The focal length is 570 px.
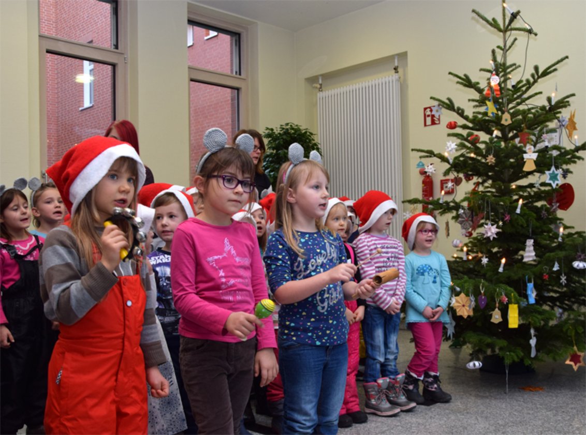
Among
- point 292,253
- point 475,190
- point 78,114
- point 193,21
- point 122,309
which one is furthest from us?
point 193,21

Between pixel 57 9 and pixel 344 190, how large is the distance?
391 centimetres

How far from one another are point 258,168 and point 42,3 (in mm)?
3117

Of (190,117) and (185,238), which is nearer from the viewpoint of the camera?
(185,238)

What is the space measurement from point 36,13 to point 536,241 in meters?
4.93

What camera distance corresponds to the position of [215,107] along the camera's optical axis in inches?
292

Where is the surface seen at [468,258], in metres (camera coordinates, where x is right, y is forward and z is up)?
(1.28, 4.19, -0.30)

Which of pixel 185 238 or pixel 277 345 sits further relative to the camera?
pixel 277 345

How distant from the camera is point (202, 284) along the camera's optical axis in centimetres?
193

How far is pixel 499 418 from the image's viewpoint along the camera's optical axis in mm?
3271

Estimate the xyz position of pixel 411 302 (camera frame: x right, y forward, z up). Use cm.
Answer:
(76, 370, -55)

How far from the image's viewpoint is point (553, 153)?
4047mm

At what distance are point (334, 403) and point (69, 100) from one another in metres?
4.89

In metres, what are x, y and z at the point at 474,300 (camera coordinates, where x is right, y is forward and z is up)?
(1.18, 3.73, -0.54)

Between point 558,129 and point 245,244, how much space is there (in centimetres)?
348

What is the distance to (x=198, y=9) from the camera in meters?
6.99

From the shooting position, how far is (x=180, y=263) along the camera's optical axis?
190 centimetres

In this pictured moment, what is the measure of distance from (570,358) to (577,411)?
528 millimetres

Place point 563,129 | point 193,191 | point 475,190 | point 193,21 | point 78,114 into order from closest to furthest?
point 193,191, point 475,190, point 563,129, point 78,114, point 193,21

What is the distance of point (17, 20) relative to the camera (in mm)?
5246

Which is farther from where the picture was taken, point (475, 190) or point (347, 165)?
point (347, 165)

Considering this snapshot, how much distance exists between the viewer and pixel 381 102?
23.2ft

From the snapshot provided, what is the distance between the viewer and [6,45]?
16.9 feet
